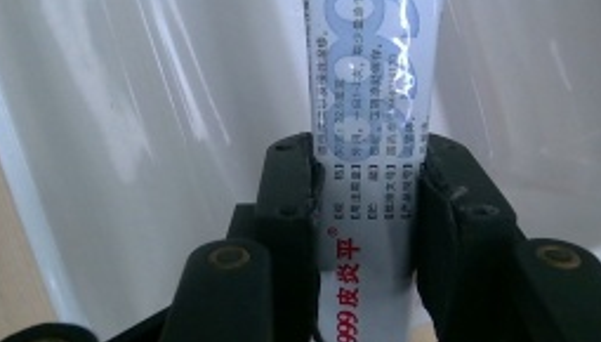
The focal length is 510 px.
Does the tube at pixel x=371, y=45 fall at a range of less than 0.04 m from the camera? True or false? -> False
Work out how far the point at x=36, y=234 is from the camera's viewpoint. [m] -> Close to 0.269 m.
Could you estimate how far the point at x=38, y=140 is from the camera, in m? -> The depth is 0.266 m.
